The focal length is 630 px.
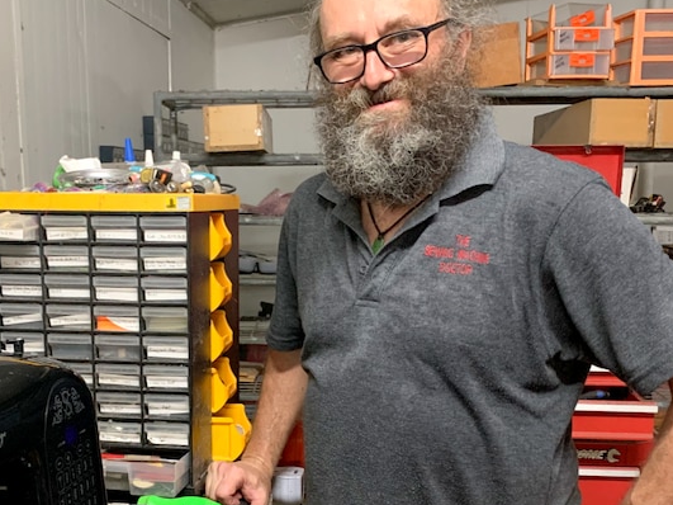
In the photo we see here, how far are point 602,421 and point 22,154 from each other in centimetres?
211

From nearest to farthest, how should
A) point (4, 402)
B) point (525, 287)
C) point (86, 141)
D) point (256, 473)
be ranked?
point (4, 402) → point (525, 287) → point (256, 473) → point (86, 141)

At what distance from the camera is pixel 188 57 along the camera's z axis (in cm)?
354

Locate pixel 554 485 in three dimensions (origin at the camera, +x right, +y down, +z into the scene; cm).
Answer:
(33, 36, 103)

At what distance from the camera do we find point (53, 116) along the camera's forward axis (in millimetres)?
2021

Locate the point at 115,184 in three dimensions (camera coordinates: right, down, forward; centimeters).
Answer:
(-48, -15, 135)

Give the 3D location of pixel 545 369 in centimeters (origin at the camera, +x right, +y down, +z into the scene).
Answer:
(30, 17, 98)

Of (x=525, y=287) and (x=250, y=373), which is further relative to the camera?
(x=250, y=373)

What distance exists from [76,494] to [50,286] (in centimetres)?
48

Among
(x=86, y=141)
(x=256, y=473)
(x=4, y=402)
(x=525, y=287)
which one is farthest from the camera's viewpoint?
(x=86, y=141)

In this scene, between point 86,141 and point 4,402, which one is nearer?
point 4,402

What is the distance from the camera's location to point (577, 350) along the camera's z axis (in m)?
0.98

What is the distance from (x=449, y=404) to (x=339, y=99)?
542 mm

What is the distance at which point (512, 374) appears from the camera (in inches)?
38.4

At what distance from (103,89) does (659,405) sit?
2.46 meters

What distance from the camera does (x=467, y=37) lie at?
1.14 meters

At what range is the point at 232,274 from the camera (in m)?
1.68

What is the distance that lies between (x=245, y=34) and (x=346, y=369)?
352 cm

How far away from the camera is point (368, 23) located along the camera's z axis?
104 cm

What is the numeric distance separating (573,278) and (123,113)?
2246mm

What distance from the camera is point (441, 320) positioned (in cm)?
98

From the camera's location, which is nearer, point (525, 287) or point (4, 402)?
point (4, 402)

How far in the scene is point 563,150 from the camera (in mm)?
2372
